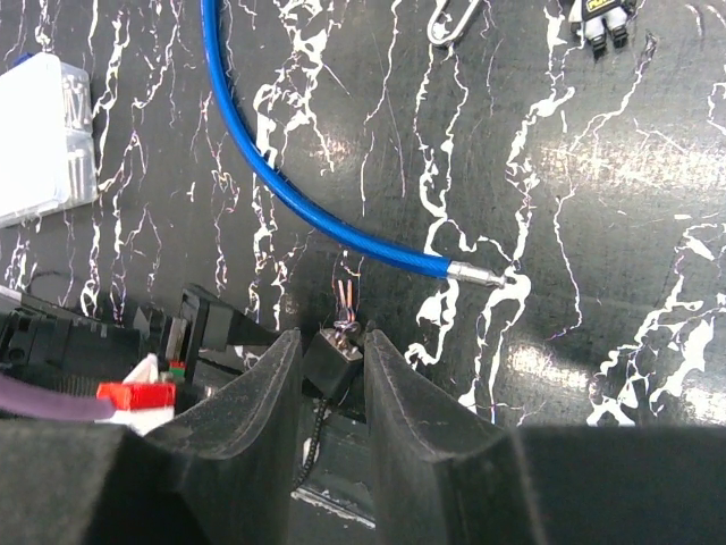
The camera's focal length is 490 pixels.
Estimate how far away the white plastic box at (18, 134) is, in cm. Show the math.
Real span ≈ 14.0 cm
Opposite edges: (14, 68), (25, 218)
Span in the image = sqrt((25 - 14)^2 + (218 - 68)^2) = 150 px
Distance from the camera = focal length * real span / span in the image = 490 * 14.0 / 150 = 45.7 cm
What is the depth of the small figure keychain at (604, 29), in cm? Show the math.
Real span ≈ 2.6 cm
Opposite edges: (571, 29), (626, 29)
Span in the image = 626 - 571 = 55 px
Distance from the camera = focal length * real span / span in the image = 490 * 2.6 / 55 = 23.2 cm
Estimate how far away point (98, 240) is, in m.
0.47
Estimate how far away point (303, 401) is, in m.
0.35
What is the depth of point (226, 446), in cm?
6.4
